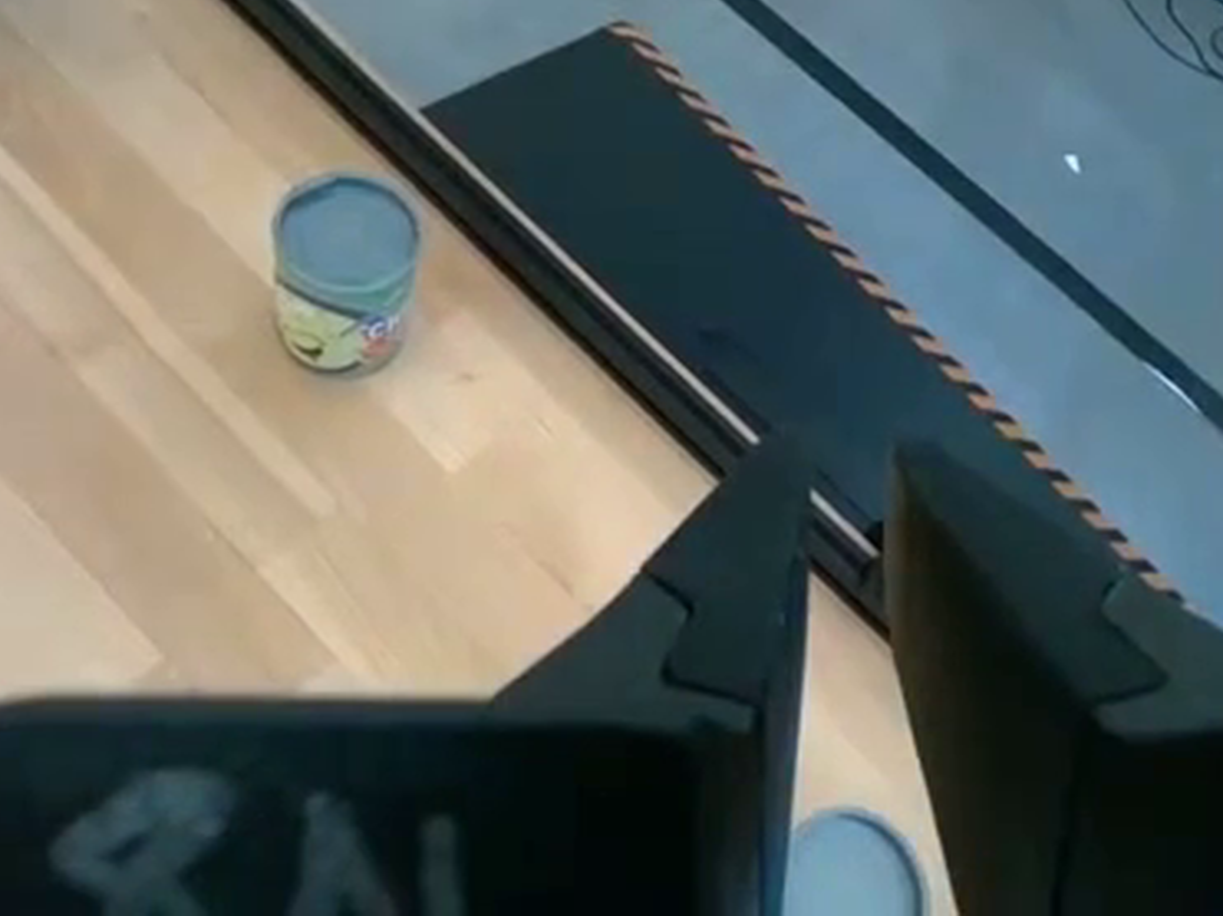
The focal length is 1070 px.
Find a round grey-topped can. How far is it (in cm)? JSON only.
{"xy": [347, 235], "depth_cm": 47.6}
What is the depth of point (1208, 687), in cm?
6.0
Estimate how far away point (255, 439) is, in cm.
49.5
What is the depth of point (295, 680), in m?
0.450
